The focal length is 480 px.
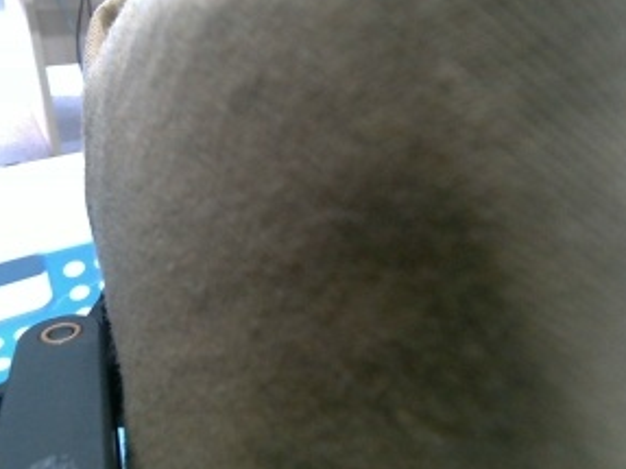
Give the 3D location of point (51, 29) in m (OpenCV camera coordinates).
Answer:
(-0.744, -0.584, 1.280)

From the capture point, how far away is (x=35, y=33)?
126.9 centimetres

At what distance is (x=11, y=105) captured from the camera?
1.774 m

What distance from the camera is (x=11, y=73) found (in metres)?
1.985

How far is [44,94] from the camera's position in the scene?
140.2cm

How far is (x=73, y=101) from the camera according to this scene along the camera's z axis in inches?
57.90

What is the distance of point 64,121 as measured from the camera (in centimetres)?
148.3

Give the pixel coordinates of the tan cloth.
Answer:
(415, 243)

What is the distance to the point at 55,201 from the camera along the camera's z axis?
15.25 inches

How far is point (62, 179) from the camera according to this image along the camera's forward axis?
414mm
